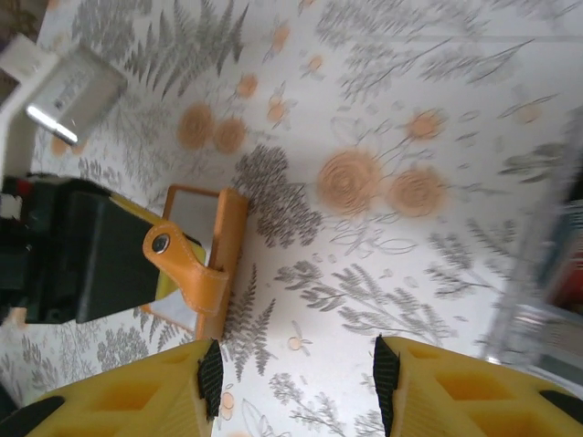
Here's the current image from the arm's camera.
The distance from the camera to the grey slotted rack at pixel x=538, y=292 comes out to 121 mm.
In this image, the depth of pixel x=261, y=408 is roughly 225 mm.
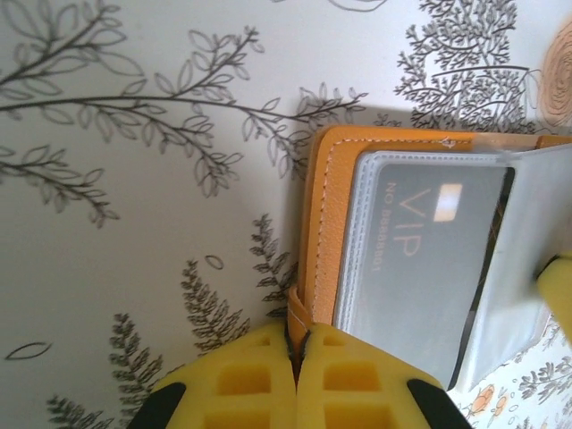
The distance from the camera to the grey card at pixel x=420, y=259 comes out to 104 mm.
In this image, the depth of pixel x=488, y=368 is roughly 150 mm.
